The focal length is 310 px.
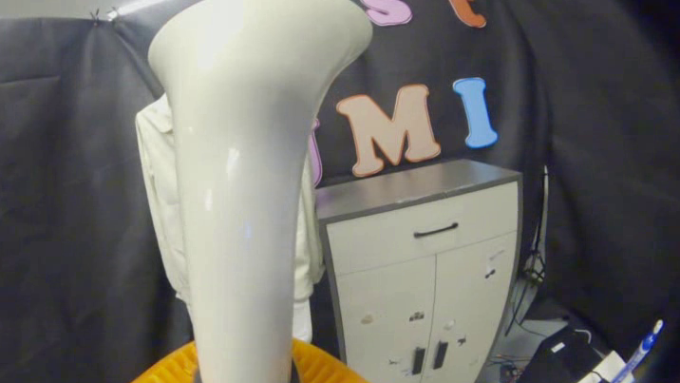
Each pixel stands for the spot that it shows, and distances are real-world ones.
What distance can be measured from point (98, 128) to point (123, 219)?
34.1 cm

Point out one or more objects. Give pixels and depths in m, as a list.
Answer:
- grey-topped white cabinet [423,278]: 0.725 m
- garment steamer [244,222]: 0.079 m
- pale garment [155,183]: 0.673 m

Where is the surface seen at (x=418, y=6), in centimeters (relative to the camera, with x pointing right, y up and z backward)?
(37.2, 81.8, -98.6)

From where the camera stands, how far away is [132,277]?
0.726m

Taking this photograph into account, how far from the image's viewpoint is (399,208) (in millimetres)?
683

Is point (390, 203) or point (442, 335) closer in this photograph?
point (390, 203)

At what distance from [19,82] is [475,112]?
148.4cm

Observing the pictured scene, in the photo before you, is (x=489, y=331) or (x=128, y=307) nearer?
(x=128, y=307)

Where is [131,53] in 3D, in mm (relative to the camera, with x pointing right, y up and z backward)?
(-725, 631, -871)

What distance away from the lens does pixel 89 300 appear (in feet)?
1.906

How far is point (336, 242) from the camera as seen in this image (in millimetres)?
683

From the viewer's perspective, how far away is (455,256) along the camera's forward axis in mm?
722

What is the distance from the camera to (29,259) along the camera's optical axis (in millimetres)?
444

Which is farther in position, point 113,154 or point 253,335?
point 113,154

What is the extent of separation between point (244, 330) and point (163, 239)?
2.443ft

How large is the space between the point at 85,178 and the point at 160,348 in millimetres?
651

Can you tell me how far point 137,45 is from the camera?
873 millimetres

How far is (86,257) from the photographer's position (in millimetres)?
612
